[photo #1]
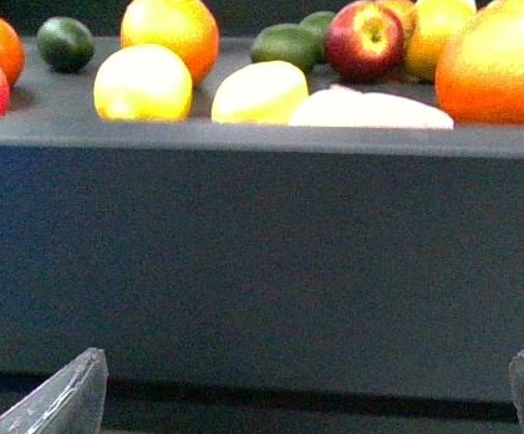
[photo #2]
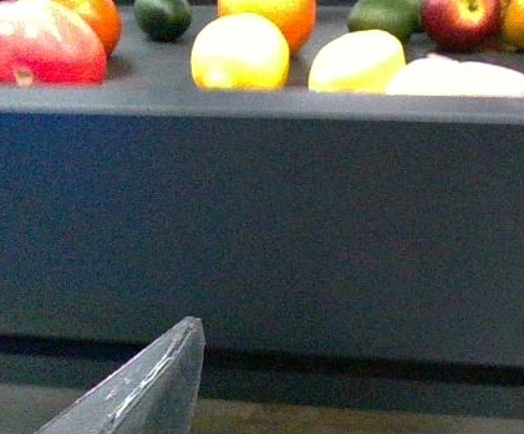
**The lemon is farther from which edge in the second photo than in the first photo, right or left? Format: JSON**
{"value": "left"}

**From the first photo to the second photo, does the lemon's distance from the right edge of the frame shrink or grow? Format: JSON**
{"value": "shrink"}

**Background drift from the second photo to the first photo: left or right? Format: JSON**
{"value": "left"}

